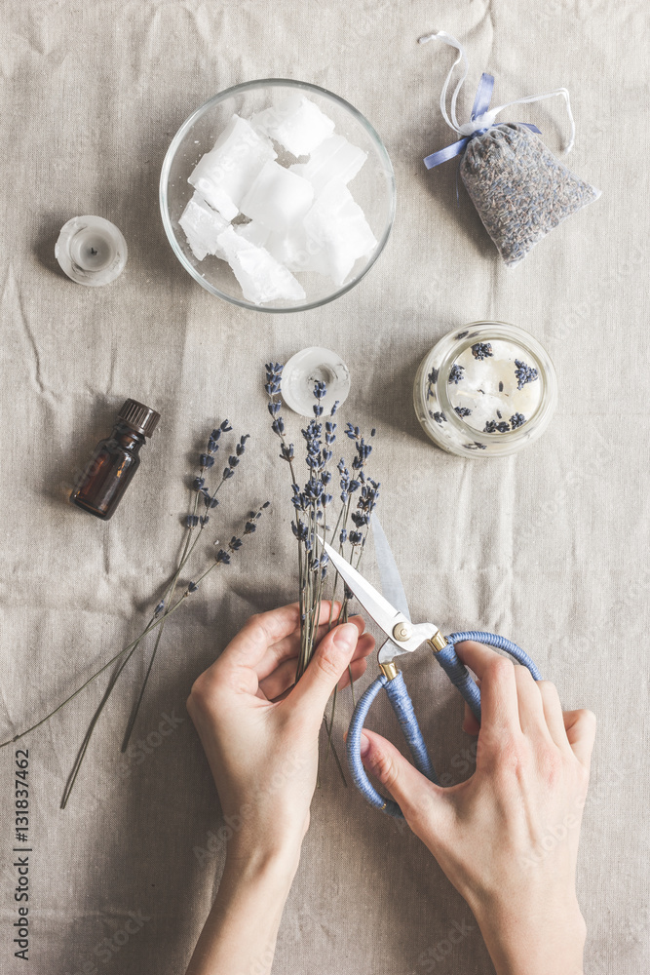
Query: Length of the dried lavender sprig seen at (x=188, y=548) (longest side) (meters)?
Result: 0.187 m
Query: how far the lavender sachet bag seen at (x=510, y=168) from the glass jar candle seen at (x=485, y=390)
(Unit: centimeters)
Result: 11.8 cm
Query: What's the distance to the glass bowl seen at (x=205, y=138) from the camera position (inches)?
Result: 19.4 in
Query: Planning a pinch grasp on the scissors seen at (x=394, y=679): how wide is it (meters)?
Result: 0.082 m
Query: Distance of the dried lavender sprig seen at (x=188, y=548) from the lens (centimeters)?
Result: 50.7 cm
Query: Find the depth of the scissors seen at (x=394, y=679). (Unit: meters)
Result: 0.472 m
